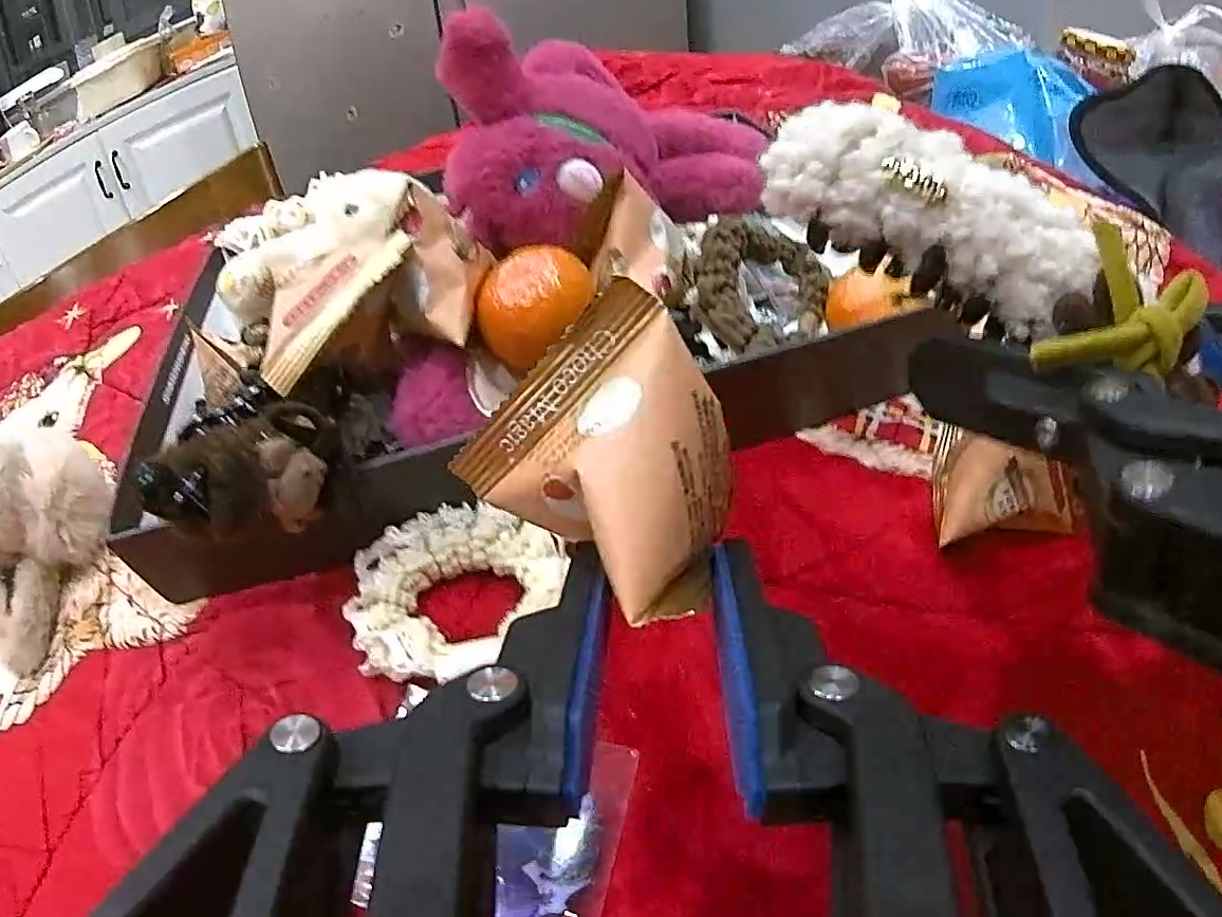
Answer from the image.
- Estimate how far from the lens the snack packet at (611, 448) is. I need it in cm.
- about 10.5 centimetres
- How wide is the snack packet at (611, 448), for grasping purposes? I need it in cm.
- about 4.4 centimetres
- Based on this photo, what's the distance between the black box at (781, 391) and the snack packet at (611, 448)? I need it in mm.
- about 109 millimetres
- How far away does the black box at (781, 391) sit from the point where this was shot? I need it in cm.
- about 20.4 centimetres
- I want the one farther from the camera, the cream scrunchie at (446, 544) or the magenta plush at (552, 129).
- the magenta plush
